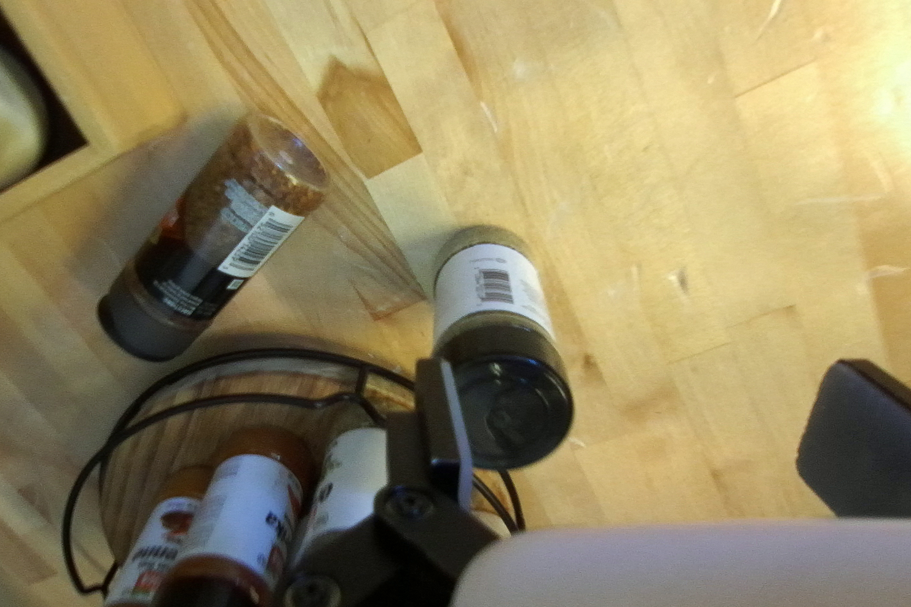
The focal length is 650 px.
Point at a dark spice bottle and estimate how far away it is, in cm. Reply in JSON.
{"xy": [209, 241], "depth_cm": 24.9}
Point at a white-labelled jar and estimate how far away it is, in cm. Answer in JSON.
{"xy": [496, 290], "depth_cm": 22.1}
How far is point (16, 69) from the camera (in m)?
0.216
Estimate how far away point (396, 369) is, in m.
0.317
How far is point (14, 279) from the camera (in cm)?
31.8
